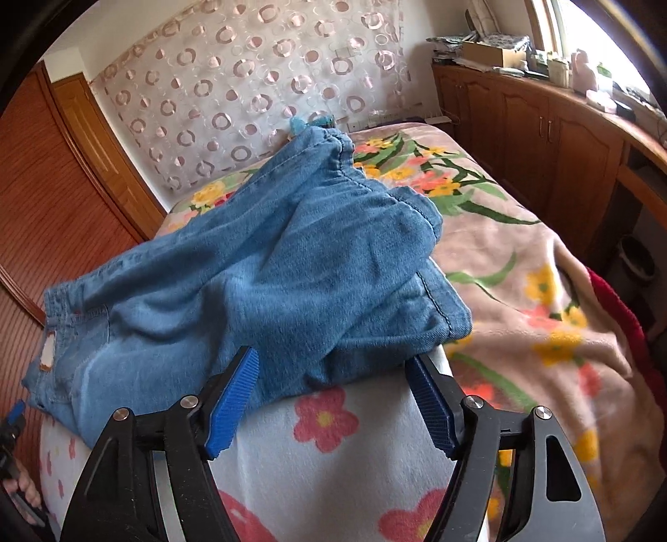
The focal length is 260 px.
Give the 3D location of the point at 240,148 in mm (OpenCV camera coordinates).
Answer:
(-709, -1053, 1739)

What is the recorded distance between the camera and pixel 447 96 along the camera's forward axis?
1370 mm

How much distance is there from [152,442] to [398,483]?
133 mm

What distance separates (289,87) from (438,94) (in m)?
1.061

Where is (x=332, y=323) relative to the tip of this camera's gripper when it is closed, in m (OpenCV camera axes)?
(-0.002, -0.015, 0.039)

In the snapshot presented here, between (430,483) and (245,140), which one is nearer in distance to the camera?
(430,483)

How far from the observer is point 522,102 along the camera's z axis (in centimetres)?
74.8

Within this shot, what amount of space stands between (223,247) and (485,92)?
1.545 meters

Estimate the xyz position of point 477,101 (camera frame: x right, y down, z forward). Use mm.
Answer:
(814, -1068, 1087)

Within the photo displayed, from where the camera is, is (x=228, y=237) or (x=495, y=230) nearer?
(x=228, y=237)

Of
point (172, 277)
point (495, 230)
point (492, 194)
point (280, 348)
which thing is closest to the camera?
point (280, 348)

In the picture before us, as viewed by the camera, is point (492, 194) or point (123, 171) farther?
point (123, 171)

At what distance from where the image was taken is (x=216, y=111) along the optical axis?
1477 millimetres

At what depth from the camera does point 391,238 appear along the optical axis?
19.9 cm

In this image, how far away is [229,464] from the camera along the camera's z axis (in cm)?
15.0

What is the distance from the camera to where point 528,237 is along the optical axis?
46.8cm

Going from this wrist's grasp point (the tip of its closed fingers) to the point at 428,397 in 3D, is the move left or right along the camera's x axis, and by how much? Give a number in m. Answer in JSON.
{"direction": "right", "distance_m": 0.036}

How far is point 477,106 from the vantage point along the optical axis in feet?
3.647

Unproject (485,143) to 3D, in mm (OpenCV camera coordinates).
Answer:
(895, -863, 1240)

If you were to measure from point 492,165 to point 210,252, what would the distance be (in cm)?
162.9

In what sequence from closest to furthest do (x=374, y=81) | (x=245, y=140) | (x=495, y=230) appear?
(x=495, y=230) < (x=374, y=81) < (x=245, y=140)

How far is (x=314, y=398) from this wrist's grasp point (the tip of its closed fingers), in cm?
6.3

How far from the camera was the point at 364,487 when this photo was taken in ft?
0.418

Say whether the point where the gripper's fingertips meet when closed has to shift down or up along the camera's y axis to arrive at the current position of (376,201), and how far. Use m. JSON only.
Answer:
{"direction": "up", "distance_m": 0.116}

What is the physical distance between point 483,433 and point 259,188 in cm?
30.2

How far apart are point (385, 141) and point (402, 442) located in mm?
1174

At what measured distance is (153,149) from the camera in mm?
1587
